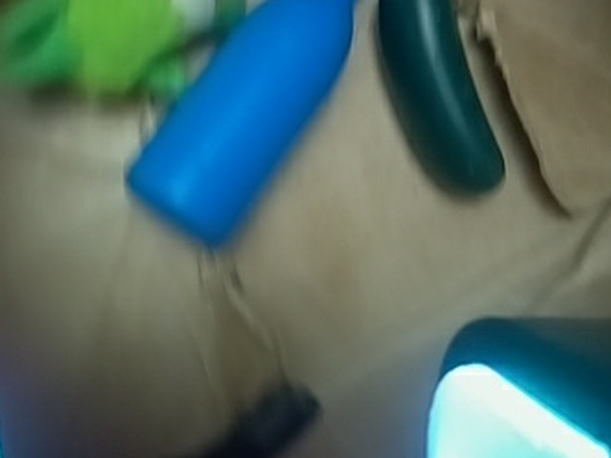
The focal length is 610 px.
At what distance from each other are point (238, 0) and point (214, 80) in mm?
28

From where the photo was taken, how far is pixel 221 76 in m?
0.156

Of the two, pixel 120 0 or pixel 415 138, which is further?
pixel 415 138

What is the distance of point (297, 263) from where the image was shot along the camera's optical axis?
19.3 cm

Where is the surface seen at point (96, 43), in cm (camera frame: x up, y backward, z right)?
(4.7, -14.5, -5.2)

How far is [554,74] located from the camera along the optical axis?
0.662 ft

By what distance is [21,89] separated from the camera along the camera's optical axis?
0.555ft

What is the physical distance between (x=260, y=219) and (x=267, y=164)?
0.109 ft

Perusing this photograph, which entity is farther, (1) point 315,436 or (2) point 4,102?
(1) point 315,436

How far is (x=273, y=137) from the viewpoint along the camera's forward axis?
160mm

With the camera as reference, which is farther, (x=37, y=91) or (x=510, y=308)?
(x=510, y=308)

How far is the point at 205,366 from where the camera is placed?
0.187 metres

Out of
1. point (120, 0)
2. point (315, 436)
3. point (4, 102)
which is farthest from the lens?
point (315, 436)

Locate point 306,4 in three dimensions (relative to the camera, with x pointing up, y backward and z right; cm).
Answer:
(6.1, -16.5, 0.1)

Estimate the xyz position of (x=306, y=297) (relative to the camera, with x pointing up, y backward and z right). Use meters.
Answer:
(-0.021, -0.195, 0.000)

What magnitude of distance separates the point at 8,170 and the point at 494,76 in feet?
0.506

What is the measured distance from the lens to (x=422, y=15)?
17.8cm

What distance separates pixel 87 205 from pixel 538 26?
155 millimetres

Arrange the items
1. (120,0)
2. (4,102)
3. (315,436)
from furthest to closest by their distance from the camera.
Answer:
(315,436) → (4,102) → (120,0)

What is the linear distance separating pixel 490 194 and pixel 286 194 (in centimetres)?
6.6

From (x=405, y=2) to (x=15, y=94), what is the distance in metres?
0.119

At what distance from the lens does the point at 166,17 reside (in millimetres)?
151

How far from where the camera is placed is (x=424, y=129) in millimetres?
186
